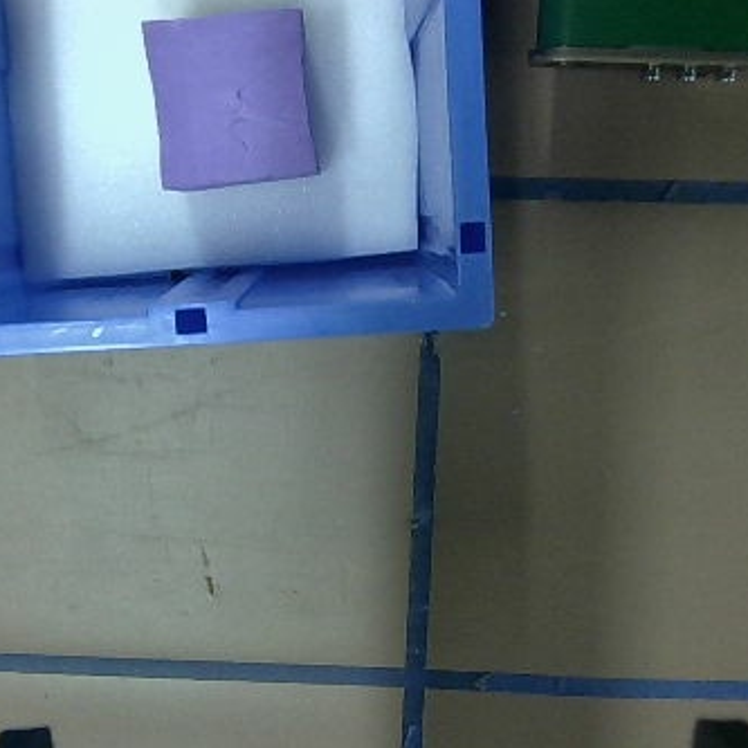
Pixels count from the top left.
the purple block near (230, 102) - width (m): 0.06
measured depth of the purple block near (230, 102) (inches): 15
